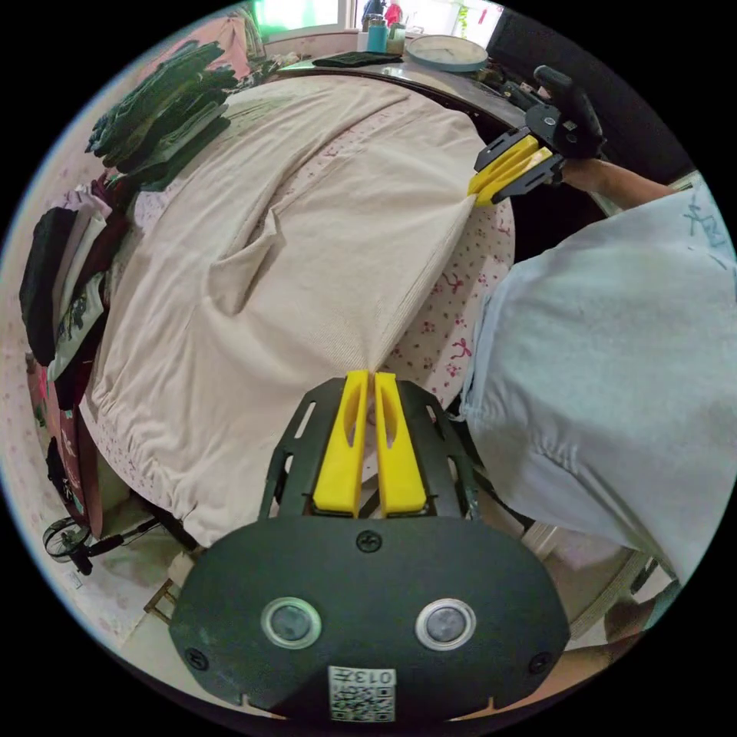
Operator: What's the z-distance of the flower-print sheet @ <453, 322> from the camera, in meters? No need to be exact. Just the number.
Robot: 0.22
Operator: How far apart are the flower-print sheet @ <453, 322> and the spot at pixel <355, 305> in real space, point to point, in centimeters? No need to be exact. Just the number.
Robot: 11
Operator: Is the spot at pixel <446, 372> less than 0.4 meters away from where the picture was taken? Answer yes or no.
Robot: yes
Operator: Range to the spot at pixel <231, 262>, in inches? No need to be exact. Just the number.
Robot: 7
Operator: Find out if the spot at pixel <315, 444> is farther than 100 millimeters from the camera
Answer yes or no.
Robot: no
